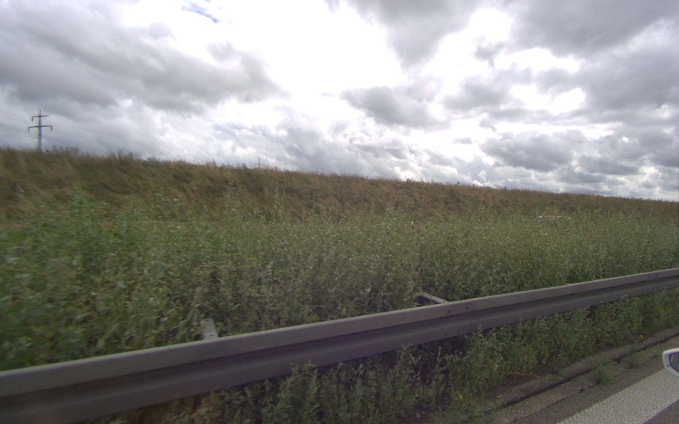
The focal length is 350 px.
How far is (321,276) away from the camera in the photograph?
8.50 ft

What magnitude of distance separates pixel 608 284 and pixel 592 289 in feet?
1.54

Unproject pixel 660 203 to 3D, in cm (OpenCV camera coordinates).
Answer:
(6174, -209, 6748)

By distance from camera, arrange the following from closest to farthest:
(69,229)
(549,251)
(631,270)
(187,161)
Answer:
(69,229) → (549,251) → (631,270) → (187,161)

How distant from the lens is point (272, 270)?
2.69m

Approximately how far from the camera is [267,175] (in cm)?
2745

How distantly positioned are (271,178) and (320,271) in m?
25.0

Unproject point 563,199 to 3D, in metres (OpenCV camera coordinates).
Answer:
(31.06, -2.01, 48.78)

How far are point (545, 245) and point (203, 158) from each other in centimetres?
2573

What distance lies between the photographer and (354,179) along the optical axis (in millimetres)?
31838

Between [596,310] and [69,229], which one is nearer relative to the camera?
[69,229]

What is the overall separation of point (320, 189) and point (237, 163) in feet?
22.1

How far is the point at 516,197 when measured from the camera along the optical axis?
42.1 metres

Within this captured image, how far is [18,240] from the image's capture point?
2.57 meters

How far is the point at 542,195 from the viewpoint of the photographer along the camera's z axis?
156 feet

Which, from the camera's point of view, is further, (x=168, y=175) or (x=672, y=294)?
(x=168, y=175)

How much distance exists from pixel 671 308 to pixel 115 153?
2703 centimetres

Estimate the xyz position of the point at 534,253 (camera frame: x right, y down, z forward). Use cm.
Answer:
(215, 42, 390)

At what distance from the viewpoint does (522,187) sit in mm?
45458

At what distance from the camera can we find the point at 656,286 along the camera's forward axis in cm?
518

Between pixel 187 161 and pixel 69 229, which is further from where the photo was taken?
pixel 187 161

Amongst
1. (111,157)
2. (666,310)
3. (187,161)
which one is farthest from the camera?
(187,161)

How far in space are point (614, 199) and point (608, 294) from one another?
2718 inches
